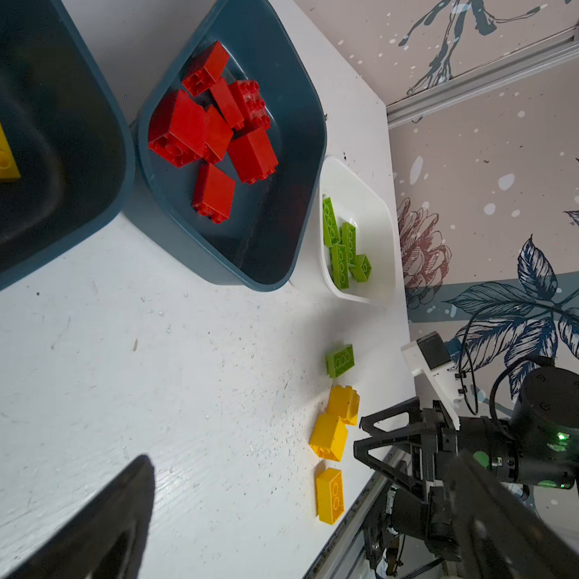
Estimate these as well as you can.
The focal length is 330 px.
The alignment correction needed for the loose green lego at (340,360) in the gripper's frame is 6.1 cm right and 21.8 cm down.
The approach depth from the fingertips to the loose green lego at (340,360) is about 31.3 cm.
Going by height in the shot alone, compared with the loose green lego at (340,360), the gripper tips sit lower.
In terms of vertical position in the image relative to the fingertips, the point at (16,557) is further down.
